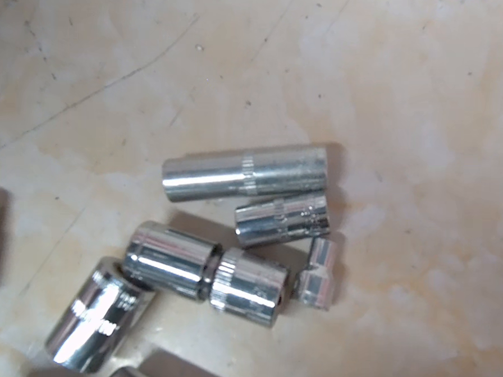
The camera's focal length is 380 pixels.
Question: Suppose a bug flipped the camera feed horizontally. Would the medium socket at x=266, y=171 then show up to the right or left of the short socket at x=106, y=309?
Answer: left

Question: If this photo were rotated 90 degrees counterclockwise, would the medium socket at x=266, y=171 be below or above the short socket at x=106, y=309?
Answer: above

